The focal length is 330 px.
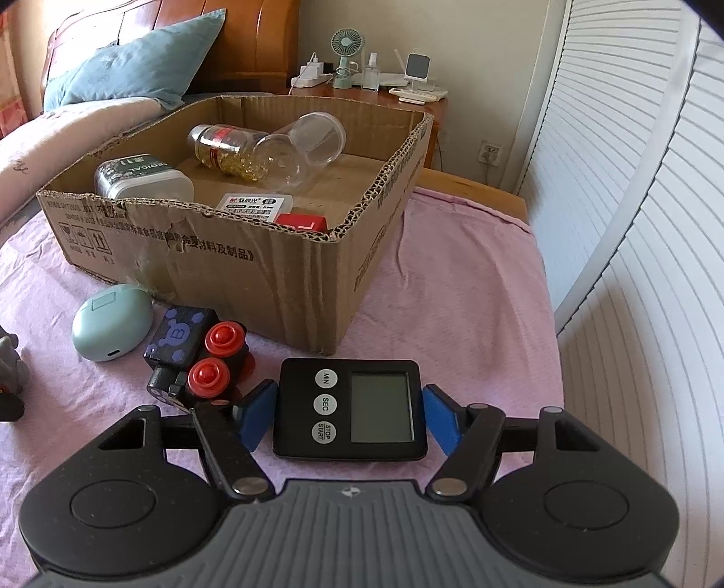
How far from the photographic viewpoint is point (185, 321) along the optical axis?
15.4cm

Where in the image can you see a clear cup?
(312,144)

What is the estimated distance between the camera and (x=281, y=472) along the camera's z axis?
136 mm

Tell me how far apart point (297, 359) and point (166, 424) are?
3.35 inches

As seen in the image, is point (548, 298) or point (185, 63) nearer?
point (548, 298)

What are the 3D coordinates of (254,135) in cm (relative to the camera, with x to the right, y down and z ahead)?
(-8.2, -14.9, 25.1)

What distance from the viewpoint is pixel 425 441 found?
0.14 meters

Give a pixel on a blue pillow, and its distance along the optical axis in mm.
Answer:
(135, 73), 695 mm

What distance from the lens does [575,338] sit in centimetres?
45.3

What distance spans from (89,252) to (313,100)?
25.8 cm

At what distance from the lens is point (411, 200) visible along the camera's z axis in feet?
0.97

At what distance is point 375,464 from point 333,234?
0.331ft

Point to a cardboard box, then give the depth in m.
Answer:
[254, 253], 0.133 m

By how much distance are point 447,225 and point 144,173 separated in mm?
245

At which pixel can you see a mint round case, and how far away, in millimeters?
(111, 324), 156 millimeters

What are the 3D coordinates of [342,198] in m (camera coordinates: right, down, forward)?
(-0.007, -0.089, 0.261)

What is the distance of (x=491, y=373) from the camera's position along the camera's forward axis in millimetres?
175

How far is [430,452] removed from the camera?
0.476 ft

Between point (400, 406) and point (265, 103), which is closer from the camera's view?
point (400, 406)

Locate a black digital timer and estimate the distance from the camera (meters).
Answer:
(350, 409), 0.149 meters

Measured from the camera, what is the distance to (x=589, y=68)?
1.604 feet

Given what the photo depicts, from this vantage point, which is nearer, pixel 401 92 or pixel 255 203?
pixel 255 203
